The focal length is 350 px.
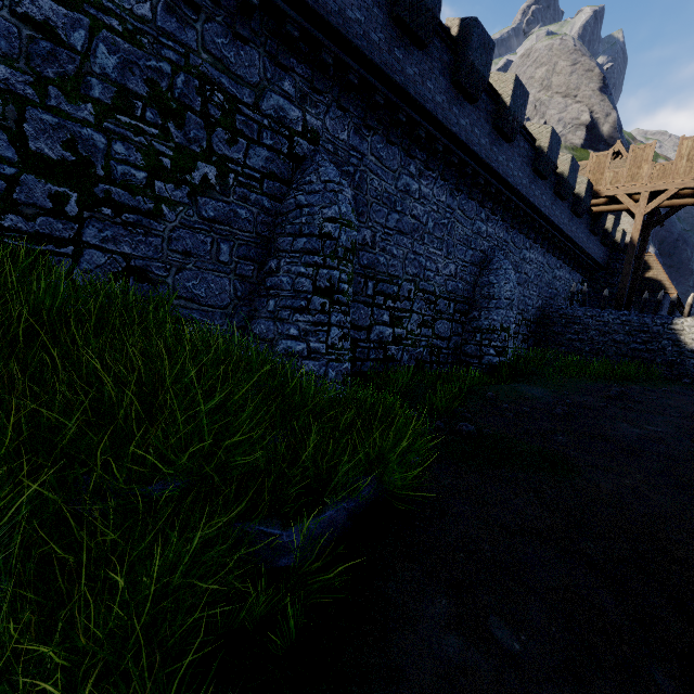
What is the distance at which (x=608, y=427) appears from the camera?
8781 millimetres

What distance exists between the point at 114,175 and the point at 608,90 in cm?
10256

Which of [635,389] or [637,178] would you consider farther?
[637,178]

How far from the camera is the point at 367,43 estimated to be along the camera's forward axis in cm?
891

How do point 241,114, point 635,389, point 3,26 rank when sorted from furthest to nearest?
1. point 635,389
2. point 241,114
3. point 3,26

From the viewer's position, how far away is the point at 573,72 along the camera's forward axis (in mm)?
73125

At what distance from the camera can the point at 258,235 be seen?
334 inches

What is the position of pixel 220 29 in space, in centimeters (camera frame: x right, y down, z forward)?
(-259, -651, 712)

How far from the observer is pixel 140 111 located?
650 cm

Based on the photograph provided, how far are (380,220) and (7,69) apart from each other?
8486 mm

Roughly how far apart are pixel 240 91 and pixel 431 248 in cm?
796

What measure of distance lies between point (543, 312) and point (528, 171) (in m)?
8.84

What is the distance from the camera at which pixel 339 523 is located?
3934mm

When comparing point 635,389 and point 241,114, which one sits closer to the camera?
point 241,114

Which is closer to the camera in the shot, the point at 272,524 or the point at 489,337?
the point at 272,524

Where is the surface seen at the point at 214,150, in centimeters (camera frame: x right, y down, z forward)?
(-286, -423, 746)

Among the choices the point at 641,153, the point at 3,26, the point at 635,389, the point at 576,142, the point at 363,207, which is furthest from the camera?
the point at 576,142

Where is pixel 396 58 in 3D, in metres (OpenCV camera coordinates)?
(1.37, -8.00, 9.61)

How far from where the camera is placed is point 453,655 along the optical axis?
313cm

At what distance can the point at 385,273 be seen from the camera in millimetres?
11664

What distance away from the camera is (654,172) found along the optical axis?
18375mm

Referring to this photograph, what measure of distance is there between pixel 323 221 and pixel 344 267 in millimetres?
1174

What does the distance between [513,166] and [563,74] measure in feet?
285
